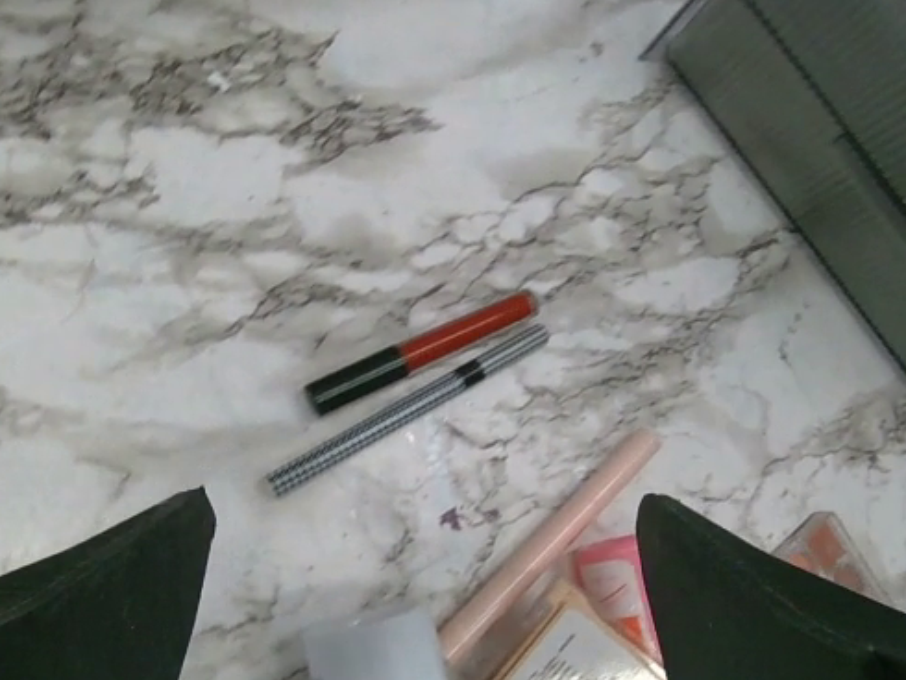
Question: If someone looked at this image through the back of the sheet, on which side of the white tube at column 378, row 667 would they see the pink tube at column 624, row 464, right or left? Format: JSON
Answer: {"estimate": "left"}

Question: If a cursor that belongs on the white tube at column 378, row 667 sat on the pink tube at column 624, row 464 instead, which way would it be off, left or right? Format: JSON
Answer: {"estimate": "right"}

